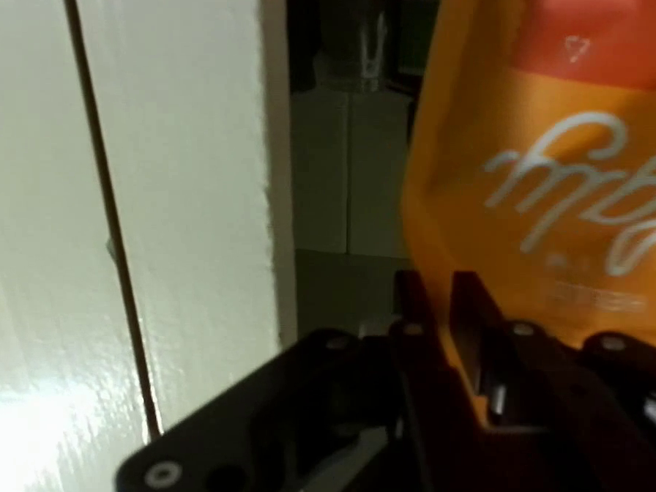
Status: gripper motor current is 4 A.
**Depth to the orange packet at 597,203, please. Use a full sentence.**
Seen from the camera, the orange packet at 597,203 lies at a depth of 155 millimetres.

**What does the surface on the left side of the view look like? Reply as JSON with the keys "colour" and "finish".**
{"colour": "white or cream", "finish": "glossy"}

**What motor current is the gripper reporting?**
The gripper is reporting a motor current of 4 A.

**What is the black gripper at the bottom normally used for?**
It is normally used for grasping and holding objects so they can be picked up or moved.

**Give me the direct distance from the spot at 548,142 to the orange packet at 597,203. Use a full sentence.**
The orange packet at 597,203 lies at a distance from the spot at 548,142 of about 24 millimetres.

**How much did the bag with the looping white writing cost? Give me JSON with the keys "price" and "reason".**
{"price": null, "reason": "The price can't be told from this photo."}

